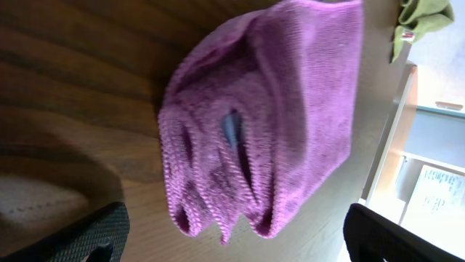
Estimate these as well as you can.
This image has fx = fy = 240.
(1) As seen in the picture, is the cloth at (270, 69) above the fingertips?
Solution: yes
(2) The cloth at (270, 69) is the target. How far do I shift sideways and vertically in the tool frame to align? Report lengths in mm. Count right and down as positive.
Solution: [17, -51]
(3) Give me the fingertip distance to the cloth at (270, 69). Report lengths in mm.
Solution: 63
